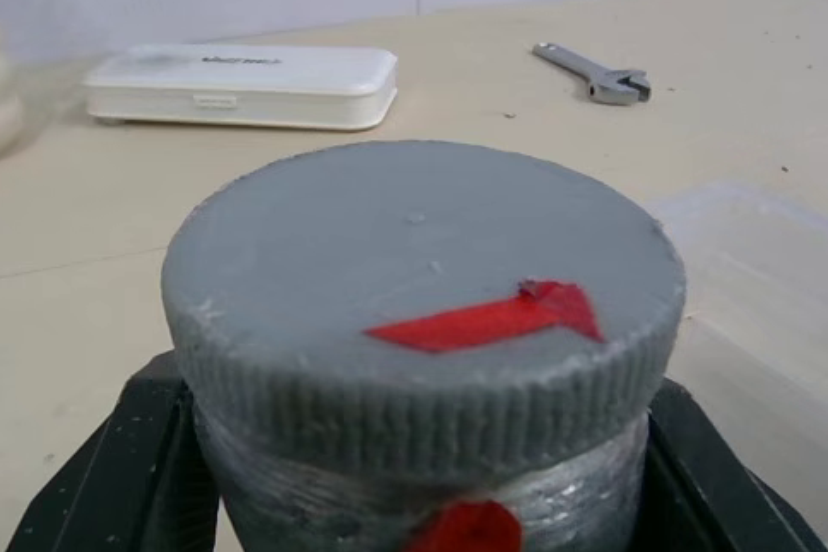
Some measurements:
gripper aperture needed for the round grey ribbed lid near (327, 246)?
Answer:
Approx. 4.6 cm.
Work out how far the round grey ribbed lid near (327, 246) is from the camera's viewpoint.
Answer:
Approx. 6.4 cm.
